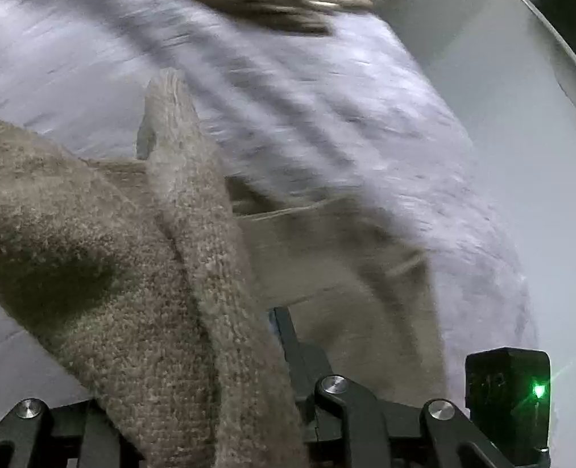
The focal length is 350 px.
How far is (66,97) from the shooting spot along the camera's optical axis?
232 millimetres

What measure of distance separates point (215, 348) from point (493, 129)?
132.8 centimetres

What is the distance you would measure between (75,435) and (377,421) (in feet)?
0.224

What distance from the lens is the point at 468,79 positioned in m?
1.129

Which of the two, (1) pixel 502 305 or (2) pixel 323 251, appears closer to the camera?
(2) pixel 323 251

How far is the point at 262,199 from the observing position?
0.289 m

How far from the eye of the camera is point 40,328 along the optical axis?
0.066m

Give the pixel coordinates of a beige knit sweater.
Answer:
[50,226]

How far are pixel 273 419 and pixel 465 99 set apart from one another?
1405 millimetres

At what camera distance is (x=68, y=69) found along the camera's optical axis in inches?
9.48

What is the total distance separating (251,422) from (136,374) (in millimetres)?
25

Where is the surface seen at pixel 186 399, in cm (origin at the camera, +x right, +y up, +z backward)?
(-2.0, -3.4, -6.5)

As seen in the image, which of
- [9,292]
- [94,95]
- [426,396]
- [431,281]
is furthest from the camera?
[431,281]

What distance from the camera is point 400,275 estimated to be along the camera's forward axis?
0.343 metres

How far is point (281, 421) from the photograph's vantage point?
6.8cm

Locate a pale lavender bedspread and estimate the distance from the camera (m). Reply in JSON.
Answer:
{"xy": [61, 27], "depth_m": 0.252}

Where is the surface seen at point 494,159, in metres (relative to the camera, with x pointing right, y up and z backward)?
(0.758, 0.257, -1.097)

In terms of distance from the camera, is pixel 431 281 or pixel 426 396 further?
pixel 431 281

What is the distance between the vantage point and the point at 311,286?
0.949 ft
